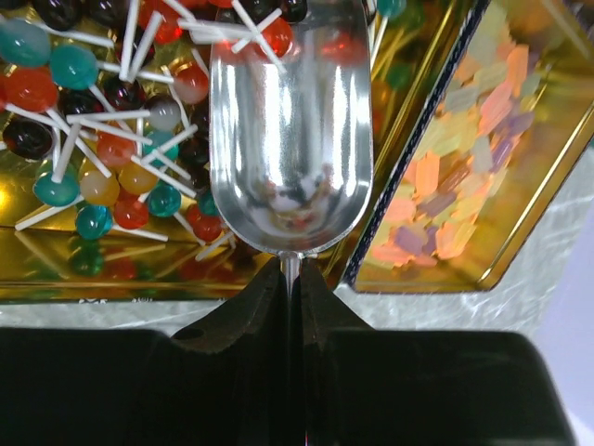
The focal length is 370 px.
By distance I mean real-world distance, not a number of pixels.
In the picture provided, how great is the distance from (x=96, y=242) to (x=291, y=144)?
0.306 feet

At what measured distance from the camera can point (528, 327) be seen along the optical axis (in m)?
0.580

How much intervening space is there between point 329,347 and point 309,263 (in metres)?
0.100

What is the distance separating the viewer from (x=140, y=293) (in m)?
0.134

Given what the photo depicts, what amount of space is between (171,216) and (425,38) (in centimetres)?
14.2

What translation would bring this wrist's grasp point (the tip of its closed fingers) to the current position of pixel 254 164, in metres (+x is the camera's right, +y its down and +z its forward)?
(-0.012, -0.038, -0.020)

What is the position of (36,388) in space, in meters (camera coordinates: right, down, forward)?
(-0.024, 0.015, 0.032)

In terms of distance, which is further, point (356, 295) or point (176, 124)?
point (356, 295)

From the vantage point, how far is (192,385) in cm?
3.5

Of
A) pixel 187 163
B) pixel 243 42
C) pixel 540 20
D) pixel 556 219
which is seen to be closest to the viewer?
pixel 243 42

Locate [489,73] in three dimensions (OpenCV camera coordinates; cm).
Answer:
(11.8, -9.4, 23.0)

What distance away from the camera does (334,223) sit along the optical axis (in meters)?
0.129

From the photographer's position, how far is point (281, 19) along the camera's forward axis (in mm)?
133

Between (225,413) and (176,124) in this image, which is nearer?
(225,413)

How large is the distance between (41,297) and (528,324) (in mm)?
652

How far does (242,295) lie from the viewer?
0.102 m

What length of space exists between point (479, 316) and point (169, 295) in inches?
16.62

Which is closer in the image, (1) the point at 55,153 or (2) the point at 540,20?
(1) the point at 55,153

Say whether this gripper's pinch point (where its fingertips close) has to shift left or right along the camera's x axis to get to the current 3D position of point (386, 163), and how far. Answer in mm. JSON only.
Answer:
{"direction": "right", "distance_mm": 44}

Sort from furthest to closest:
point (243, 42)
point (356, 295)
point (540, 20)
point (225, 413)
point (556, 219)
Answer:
point (556, 219), point (356, 295), point (540, 20), point (243, 42), point (225, 413)

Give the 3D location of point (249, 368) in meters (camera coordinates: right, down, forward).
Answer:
(-0.007, 0.019, 0.048)

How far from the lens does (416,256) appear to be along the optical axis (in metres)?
0.274

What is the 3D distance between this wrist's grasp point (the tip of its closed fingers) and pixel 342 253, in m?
0.045

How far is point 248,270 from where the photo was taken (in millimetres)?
177

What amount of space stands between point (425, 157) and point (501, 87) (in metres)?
0.073

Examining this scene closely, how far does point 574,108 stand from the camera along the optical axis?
0.853ft

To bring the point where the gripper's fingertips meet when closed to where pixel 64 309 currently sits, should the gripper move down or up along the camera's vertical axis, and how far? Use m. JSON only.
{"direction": "down", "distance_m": 0.025}
